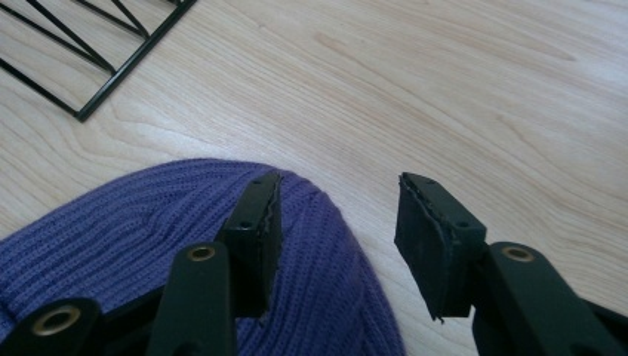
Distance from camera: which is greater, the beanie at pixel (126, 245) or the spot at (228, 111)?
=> The spot at (228, 111)
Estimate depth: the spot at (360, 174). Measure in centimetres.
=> 17.1 cm
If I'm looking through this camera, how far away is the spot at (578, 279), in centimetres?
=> 15.0 cm
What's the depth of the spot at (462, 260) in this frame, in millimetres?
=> 71 mm
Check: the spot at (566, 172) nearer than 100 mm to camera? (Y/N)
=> N
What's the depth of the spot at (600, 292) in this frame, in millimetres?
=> 148 mm
